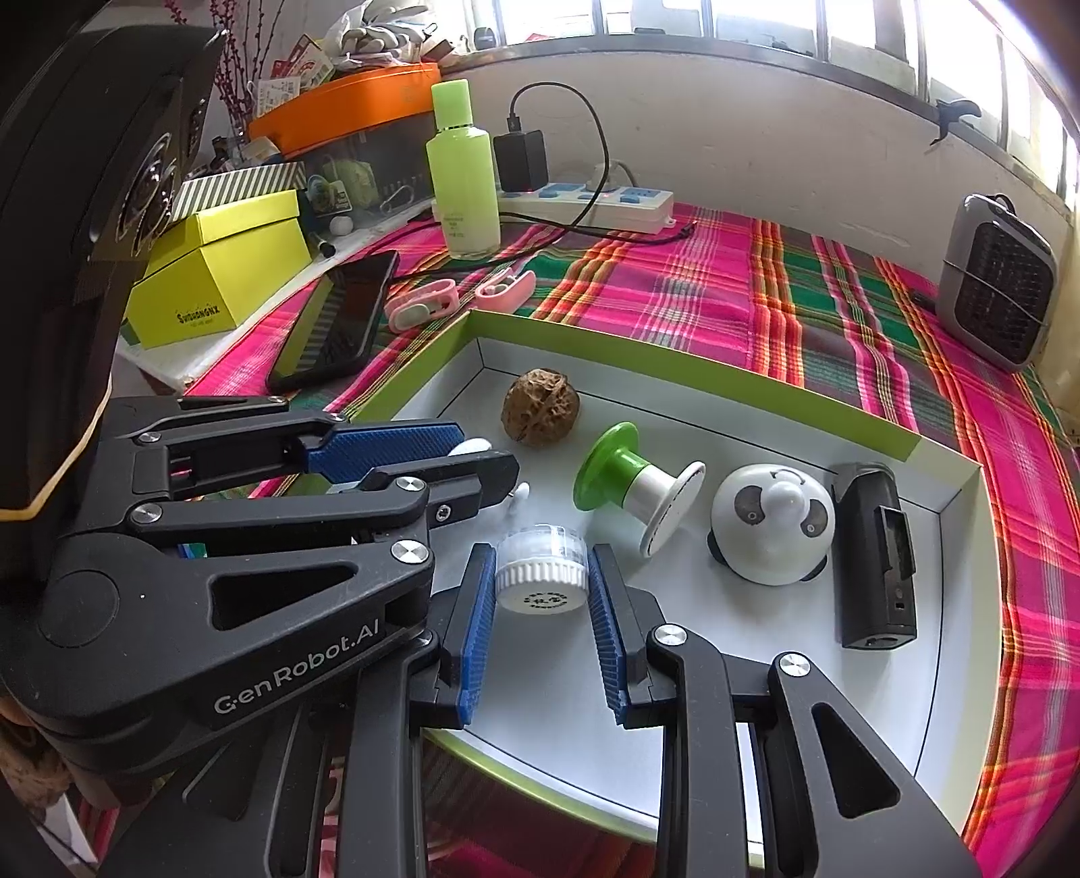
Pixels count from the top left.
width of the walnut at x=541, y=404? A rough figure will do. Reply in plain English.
To grasp the walnut at x=541, y=404, the gripper must open about 1 inch.
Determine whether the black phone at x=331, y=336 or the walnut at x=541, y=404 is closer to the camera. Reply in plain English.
Comparing how far the black phone at x=331, y=336 and the walnut at x=541, y=404 are from the camera, the nearer is the walnut.
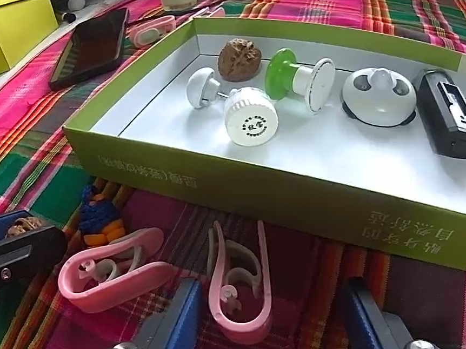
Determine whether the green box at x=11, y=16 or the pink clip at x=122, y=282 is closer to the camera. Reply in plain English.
Comparing how far the green box at x=11, y=16 and the pink clip at x=122, y=282 are from the camera, the nearer is the pink clip.
